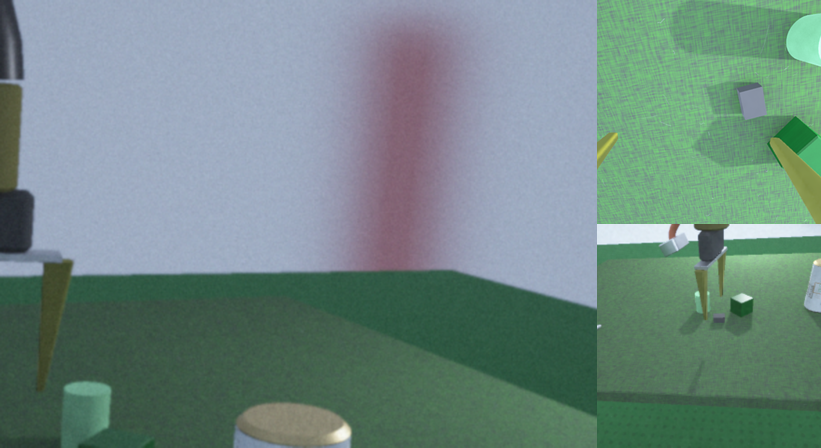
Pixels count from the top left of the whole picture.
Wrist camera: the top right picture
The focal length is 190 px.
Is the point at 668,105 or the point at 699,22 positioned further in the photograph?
the point at 668,105

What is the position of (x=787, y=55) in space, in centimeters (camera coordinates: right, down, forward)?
(7.3, -5.3, 18.0)

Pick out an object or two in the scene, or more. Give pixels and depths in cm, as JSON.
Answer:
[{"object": "block", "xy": [752, 101], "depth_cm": 18.0}, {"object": "cube", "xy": [810, 147], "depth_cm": 17.1}]

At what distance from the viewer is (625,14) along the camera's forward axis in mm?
159

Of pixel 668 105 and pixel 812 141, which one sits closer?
pixel 812 141

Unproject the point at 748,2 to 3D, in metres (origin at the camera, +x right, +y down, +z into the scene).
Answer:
(0.033, -0.092, 0.161)

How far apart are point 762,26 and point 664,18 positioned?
3.37 inches

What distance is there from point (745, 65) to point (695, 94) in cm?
5.6

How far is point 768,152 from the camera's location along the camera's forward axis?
0.732 feet

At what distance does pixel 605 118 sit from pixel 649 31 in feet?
0.332

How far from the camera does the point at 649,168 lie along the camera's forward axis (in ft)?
0.734

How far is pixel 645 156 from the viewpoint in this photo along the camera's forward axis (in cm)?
21.7

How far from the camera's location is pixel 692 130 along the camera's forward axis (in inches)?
8.14

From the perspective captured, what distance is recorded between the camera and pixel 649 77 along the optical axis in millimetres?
181

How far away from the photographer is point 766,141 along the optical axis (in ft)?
0.710

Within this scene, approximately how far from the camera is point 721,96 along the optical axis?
19.3cm

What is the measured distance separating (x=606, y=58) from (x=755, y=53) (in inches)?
5.46
